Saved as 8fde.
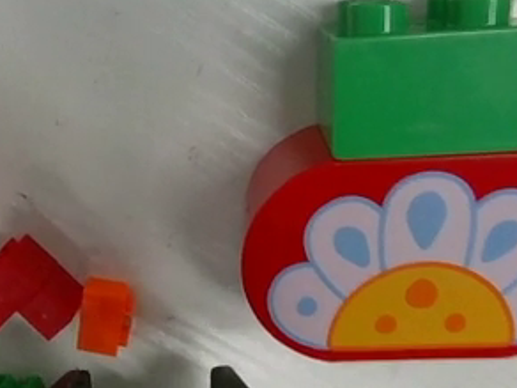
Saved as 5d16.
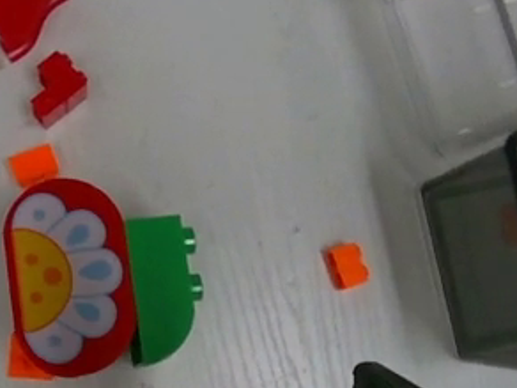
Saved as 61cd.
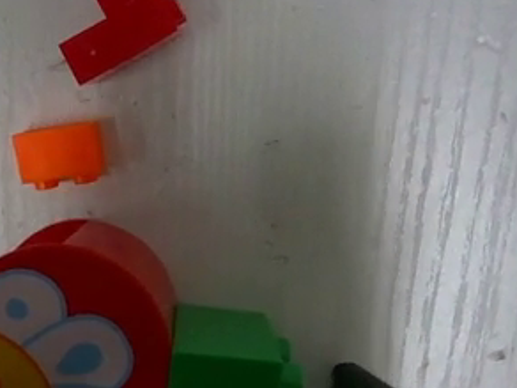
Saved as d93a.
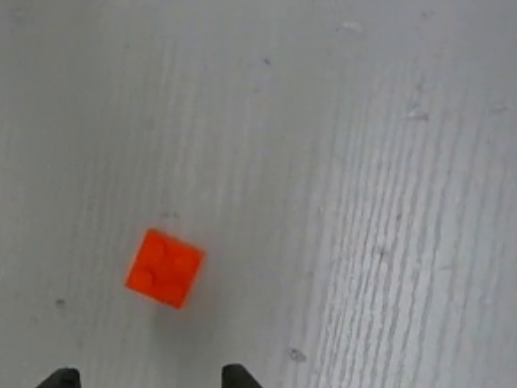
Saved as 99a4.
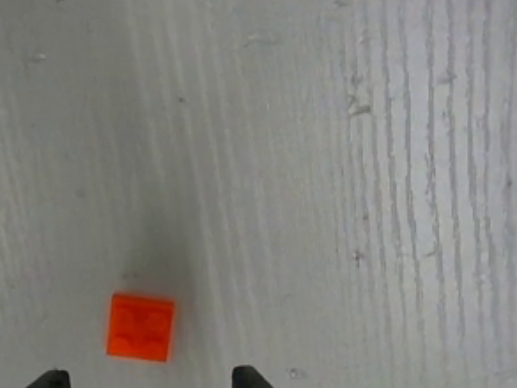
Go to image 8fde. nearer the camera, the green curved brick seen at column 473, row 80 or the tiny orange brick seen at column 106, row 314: the green curved brick
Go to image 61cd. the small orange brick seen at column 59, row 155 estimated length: 1.7 centimetres
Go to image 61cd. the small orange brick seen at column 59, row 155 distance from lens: 13.5 centimetres
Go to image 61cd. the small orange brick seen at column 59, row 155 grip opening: 1.1 centimetres
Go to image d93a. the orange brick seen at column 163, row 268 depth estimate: 18.1 centimetres
